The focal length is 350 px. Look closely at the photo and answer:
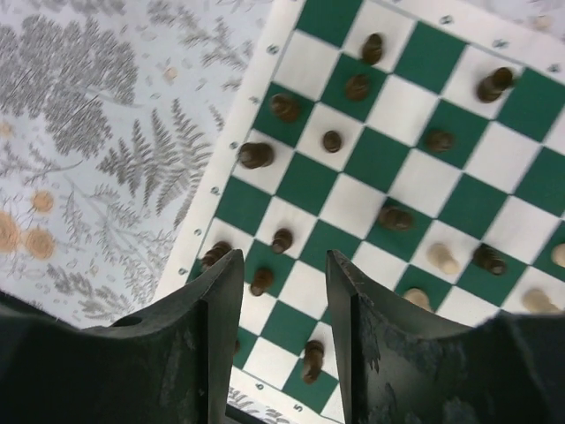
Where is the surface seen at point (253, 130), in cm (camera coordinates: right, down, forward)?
(-2.4, -6.3, 25.6)

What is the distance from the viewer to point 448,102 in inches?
9.11

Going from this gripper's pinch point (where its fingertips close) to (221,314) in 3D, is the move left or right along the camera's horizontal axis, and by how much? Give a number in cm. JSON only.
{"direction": "left", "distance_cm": 1.8}

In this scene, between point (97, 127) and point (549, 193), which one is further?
point (97, 127)

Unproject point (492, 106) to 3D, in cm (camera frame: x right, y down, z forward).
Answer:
(13.7, -7.3, 22.7)

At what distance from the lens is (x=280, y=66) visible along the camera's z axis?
0.245 metres

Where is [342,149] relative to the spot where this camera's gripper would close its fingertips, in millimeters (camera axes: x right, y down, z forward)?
(43, -67, 99)

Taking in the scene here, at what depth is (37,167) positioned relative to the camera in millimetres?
293

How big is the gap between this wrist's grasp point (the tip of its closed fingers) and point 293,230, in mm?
115

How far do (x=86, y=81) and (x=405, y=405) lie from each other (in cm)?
31.1

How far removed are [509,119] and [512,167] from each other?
0.104 ft

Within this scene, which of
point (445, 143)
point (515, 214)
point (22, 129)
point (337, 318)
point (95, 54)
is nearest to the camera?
point (337, 318)

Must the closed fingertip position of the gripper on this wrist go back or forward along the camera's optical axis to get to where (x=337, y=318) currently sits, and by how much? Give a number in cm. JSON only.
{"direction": "back", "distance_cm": 3.1}

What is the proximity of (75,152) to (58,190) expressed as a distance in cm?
3.8

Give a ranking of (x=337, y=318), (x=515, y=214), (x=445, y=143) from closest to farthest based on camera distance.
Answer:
(x=337, y=318), (x=445, y=143), (x=515, y=214)

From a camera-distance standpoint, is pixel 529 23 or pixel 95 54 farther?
pixel 95 54

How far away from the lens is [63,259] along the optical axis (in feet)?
1.000

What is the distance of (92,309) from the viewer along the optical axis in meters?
0.309

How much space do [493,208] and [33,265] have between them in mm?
385

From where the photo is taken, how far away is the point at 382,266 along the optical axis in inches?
10.14

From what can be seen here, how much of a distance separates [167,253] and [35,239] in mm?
127

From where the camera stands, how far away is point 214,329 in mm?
97

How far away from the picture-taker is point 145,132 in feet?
0.891

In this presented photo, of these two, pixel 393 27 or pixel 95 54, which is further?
pixel 95 54

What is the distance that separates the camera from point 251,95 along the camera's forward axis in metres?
0.252

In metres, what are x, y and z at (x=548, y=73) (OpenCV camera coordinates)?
(0.168, -0.091, 0.219)

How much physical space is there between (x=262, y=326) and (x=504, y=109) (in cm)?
23.7
